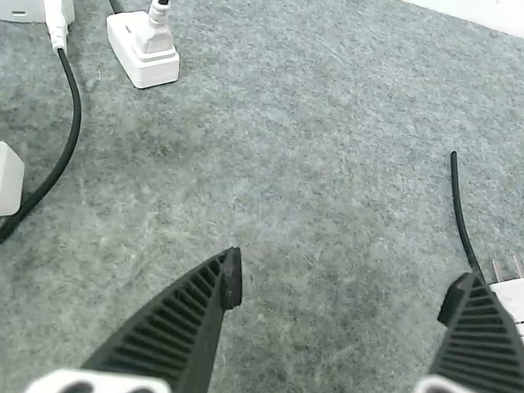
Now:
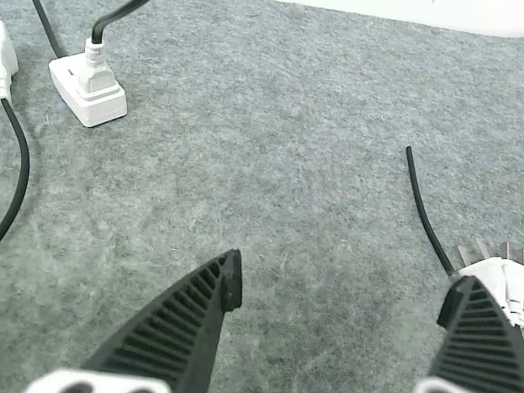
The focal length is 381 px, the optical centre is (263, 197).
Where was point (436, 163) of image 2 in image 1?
[479, 172]
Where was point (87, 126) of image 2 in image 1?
[137, 87]
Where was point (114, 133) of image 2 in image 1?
[163, 98]
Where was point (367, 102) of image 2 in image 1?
[417, 99]
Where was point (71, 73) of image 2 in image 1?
[129, 31]
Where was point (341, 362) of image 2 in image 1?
[365, 358]
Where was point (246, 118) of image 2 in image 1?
[295, 100]
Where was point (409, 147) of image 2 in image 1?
[454, 152]
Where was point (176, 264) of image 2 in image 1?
[214, 239]
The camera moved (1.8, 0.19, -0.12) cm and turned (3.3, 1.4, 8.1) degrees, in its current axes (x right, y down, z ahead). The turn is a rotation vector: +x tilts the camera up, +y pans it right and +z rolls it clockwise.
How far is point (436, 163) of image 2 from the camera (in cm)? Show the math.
In image 1: (479, 172)
Lens distortion: small
Without the rotation = (479, 172) rotated by (-3.3, -1.4, -8.1) degrees = (462, 165)
Parallax in x = 462 − 436 = 26 px
Pixels from centre = 462 − 263 = 199 px
Depth = (focal length × move right − pixels from centre × move ahead) / parallax = (381 × 1.8 − 199 × (-0.12)) / 26 = (685.8 − (-23.88)) / 26 = 709.68 / 26 = 27.3 cm
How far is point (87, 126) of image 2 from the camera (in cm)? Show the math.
In image 1: (137, 87)
Lens distortion: small
Without the rotation = (137, 87) rotated by (-3.3, -1.4, -8.1) degrees = (116, 129)
Parallax in x = 116 − 87 = 29 px
Pixels from centre = 116 − 263 = -147 px
Depth = (focal length × move right − pixels from centre × move ahead) / parallax = (381 × 1.8 − (-147) × (-0.12)) / 29 = (685.8 − 17.64) / 29 = 668.16 / 29 = 23.0 cm
